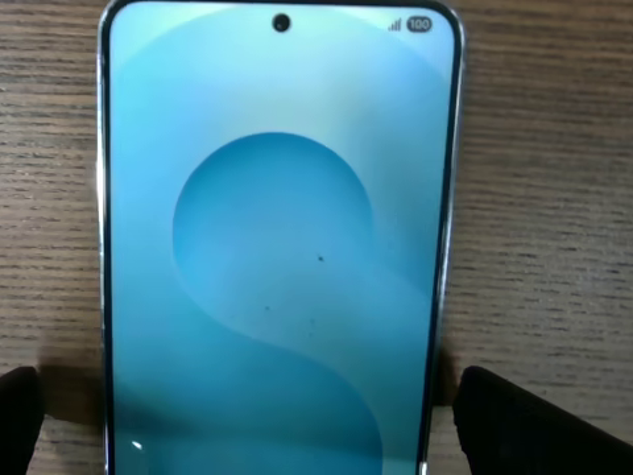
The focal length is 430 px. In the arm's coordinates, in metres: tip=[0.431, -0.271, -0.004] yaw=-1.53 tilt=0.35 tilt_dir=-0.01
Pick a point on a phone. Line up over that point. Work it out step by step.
Phone: pixel (278, 238)
Where the gripper would land: (249, 390)
Error right in the image ≈ 0.006 m
Error up in the image ≈ 0.035 m
Image right, in the arm's axes = (cos(yaw), sin(yaw)) = (cos(-1.53), sin(-1.53)) = (0.041, -0.999)
Image up, in the arm's axes = (-sin(yaw), cos(yaw)) = (0.999, 0.041)
Move = error right × image right + error up × image up = 0.006 × (0.041, -0.999) + 0.035 × (0.999, 0.041) = (0.035, -0.005) m
Goal = tip + move = (0.431, -0.271) + (0.035, -0.005) = (0.466, -0.276) m
Distance to move = √(0.035² + (-0.005)²) = 0.035 m
Lined up before the move (within 0.02 m)? 0.035 ≥ 0.02, so no
